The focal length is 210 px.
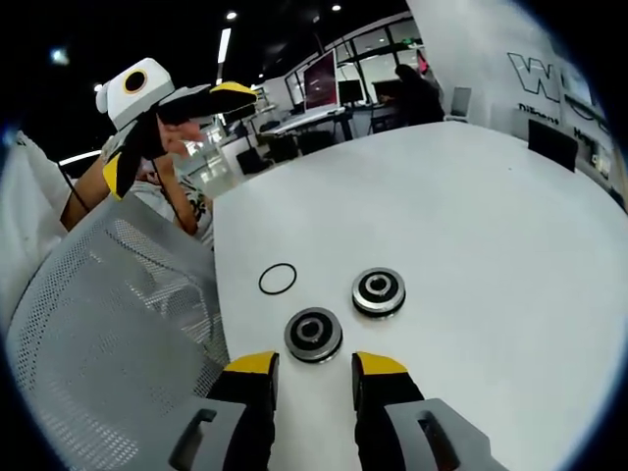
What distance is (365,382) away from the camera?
0.068 metres

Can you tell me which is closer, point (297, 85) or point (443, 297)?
point (443, 297)

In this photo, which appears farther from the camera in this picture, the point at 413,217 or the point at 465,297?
the point at 413,217

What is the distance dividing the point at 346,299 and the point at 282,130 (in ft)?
1.972

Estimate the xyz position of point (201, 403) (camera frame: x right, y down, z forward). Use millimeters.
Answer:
(-40, 53, 50)

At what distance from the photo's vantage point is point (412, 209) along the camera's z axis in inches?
9.80

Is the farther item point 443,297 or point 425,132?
point 425,132

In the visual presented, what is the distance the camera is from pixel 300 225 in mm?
285

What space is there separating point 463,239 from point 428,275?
71mm

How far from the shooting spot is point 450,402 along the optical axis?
8.6 cm

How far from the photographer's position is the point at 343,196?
31.7 cm

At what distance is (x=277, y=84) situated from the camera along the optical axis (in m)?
3.832

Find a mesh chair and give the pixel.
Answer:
[119, 295]

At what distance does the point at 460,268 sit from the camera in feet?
0.533

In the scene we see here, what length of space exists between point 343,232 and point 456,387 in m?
0.202

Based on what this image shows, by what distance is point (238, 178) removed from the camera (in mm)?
3416

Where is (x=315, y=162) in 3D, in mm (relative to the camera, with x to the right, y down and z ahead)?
(-2, -231, 506)

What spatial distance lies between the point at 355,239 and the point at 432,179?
203 mm
